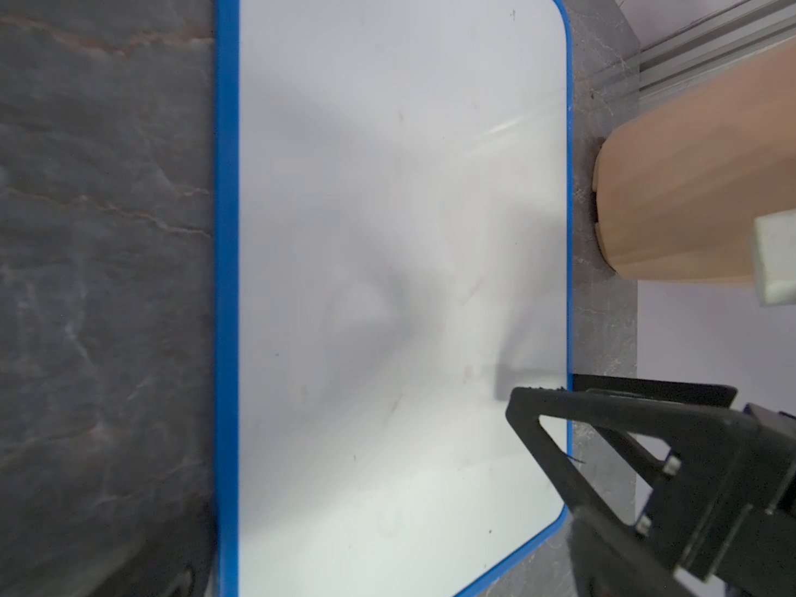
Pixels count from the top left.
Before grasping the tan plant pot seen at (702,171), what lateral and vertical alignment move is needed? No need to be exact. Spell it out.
Right eighteen centimetres, up seven centimetres.

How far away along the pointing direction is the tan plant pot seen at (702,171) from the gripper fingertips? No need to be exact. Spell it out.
Fifteen centimetres.

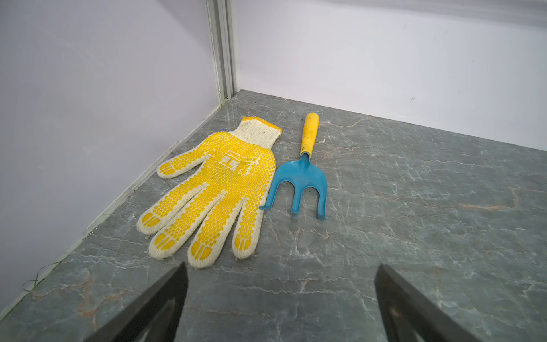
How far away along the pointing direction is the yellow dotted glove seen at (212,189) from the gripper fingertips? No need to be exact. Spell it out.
Fourteen centimetres.

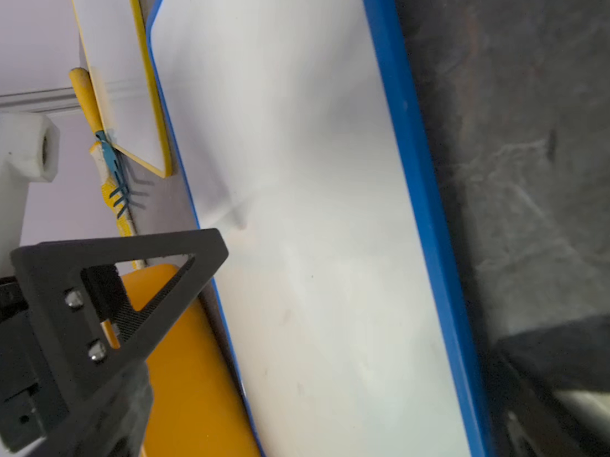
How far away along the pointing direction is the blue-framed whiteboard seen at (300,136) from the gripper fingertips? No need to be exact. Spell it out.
Seven centimetres.

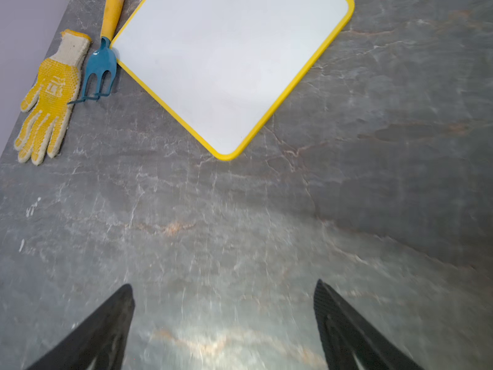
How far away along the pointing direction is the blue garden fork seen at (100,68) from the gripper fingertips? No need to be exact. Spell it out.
Thirty-one centimetres.

